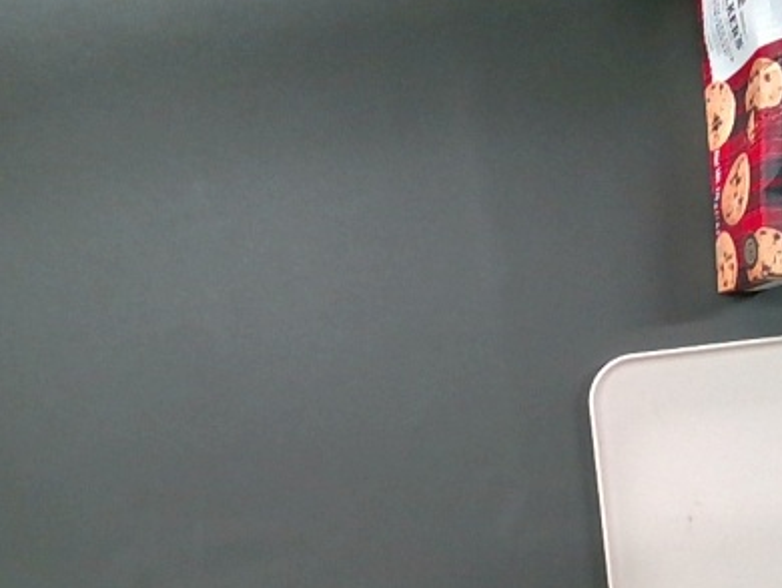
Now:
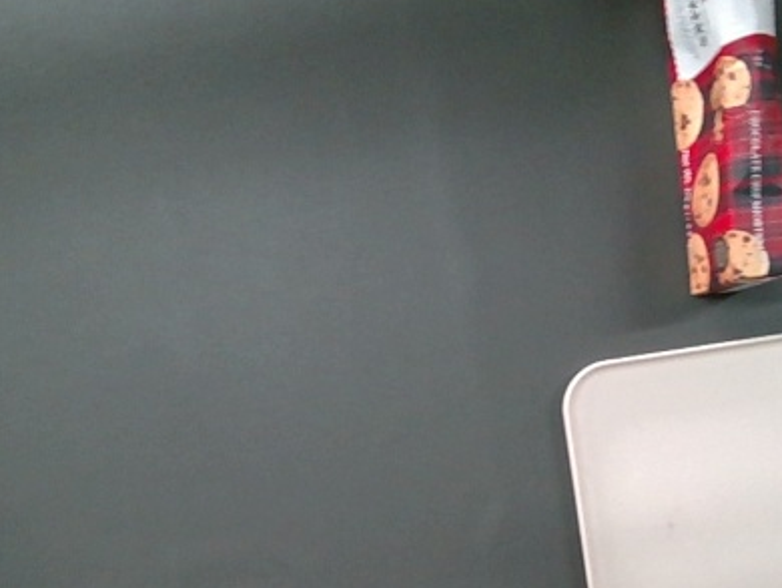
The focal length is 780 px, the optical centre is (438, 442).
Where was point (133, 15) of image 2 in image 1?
[180, 1]
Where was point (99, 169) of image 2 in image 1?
[141, 151]
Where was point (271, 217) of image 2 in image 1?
[308, 203]
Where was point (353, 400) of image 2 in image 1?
[383, 385]
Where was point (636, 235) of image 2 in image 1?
[666, 232]
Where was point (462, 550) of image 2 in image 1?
[484, 537]
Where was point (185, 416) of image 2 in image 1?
[216, 396]
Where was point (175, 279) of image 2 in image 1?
[212, 261]
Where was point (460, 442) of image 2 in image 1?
[486, 430]
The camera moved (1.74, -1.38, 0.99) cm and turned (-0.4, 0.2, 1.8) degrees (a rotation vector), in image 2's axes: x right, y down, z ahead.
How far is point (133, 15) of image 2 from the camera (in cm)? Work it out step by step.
Same point in image 1: (180, 1)
Lens distortion: small
With the camera's turn undone = (180, 1) rotated by (0.4, -0.2, -1.8) degrees = (162, 2)
Shift in x = 162 - 133 = 29 px
Pixels from centre = 162 - 438 = -276 px
Depth = (focal length * move right - pixels from centre * move ahead) / shift = (780 * 1.74 - (-276) * 0.99) / 29 = (1357.2 - (-273.24)) / 29 = 1630.44 / 29 = 56.2 cm
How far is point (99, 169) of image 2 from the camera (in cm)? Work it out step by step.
Same point in image 1: (141, 151)
Lens distortion: small
With the camera's turn undone = (141, 151) rotated by (0.4, -0.2, -1.8) degrees = (128, 154)
Shift in x = 128 - 99 = 29 px
Pixels from centre = 128 - 438 = -310 px
Depth = (focal length * move right - pixels from centre * move ahead) / shift = (780 * 1.74 - (-310) * 0.99) / 29 = (1357.2 - (-306.9)) / 29 = 1664.1 / 29 = 57.4 cm
